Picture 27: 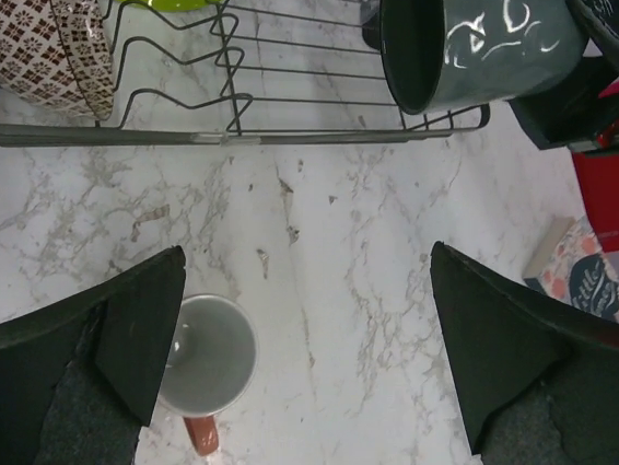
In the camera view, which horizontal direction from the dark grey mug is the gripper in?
left
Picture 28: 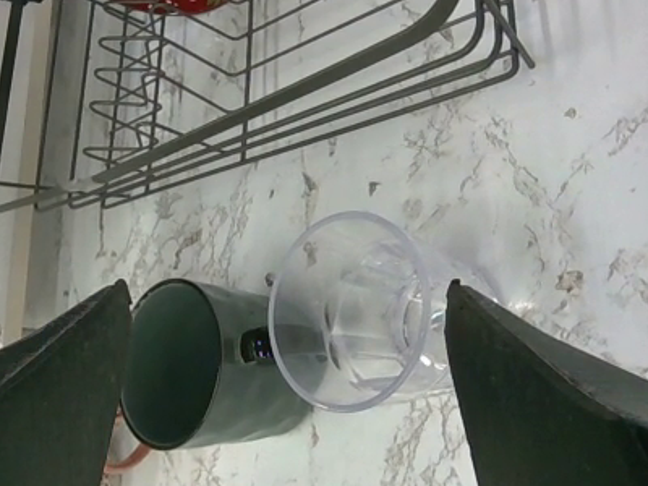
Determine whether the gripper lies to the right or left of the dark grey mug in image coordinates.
right
